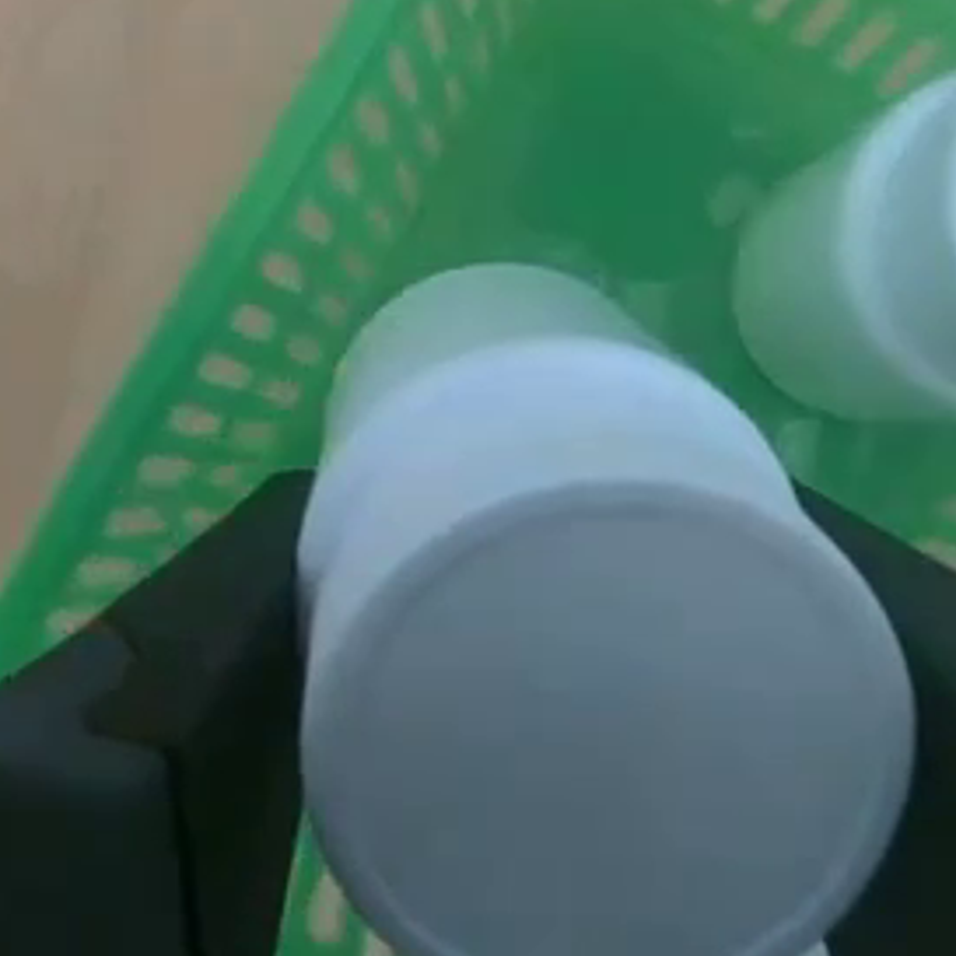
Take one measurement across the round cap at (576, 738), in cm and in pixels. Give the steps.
Physical size ≈ 3.8 cm
Edges: (306, 734), (911, 744)
Size in the image = sqrt((911 - 306)^2 + (744 - 734)^2) = 605 px
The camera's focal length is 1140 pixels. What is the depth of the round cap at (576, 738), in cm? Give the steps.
Depth = focal length * physical size / size in the image = 1140 * 3.8 / 605 = 7.2 cm
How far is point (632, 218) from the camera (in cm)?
18.1
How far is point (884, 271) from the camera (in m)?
0.12
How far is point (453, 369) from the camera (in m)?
0.09
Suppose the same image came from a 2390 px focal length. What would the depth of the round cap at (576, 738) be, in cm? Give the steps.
Depth = focal length * physical size / size in the image = 2390 * 3.8 / 605 = 15.0 cm
